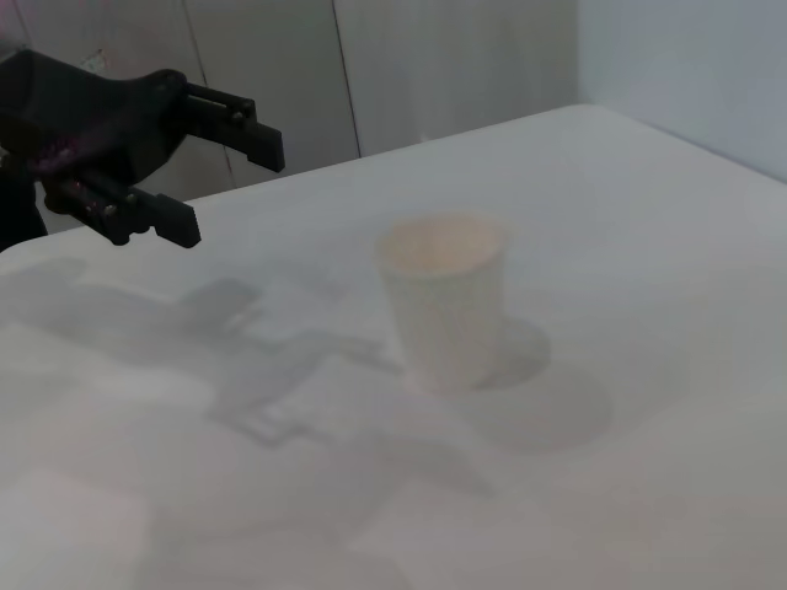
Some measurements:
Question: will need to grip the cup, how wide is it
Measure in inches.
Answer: 2.4

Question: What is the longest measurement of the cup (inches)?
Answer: 3.9

